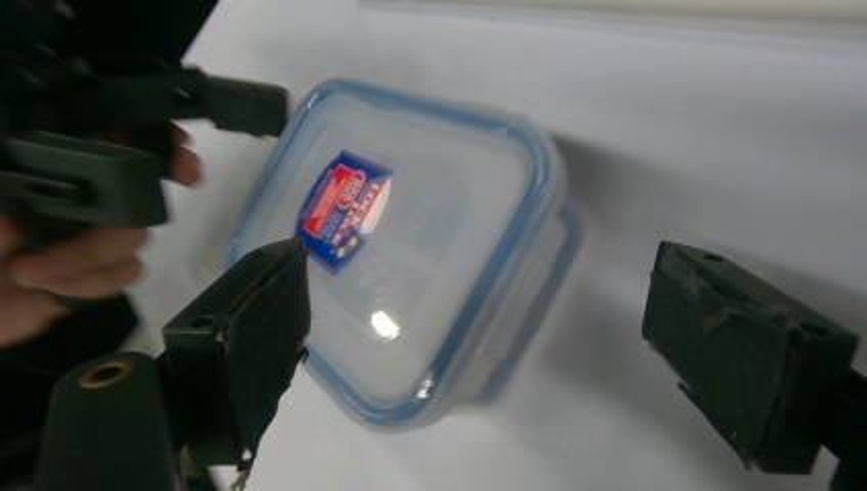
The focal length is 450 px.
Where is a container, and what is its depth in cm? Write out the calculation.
Position in the image: (414, 181)
Edges: (327, 389), (463, 105)
Apparent span = sqrt((463 - 327)^2 + (389 - 105)^2) = 315 px
Actual span ≈ 9.1 cm
Depth = focal length * actual span / apparent span = 450 * 9.1 / 315 = 13.0 cm
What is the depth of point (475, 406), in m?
0.153
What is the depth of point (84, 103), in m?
0.181
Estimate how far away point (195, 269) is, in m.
0.297
